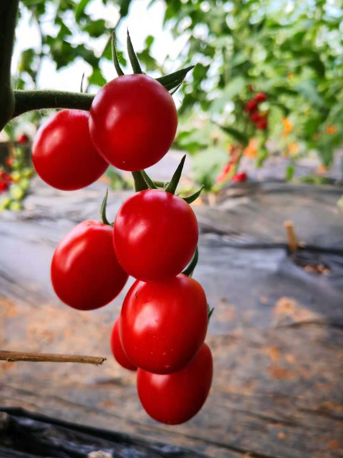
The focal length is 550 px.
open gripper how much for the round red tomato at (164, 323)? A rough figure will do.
3 cm
